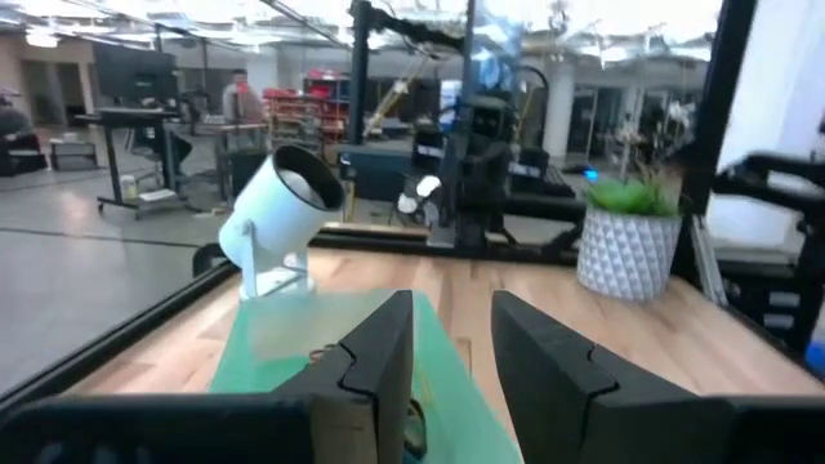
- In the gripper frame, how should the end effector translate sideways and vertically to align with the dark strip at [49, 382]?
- In the tool frame, pointing the fingers straight at the dark strip at [49, 382] calls for a shift of 32.6 cm left and 18.4 cm down.
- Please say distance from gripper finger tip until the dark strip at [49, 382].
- The distance from the fingertips to the dark strip at [49, 382] is 42.1 cm.
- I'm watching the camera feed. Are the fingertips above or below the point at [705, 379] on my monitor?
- In the frame, the fingertips are above the point at [705, 379].
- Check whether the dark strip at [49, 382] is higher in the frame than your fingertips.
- No.
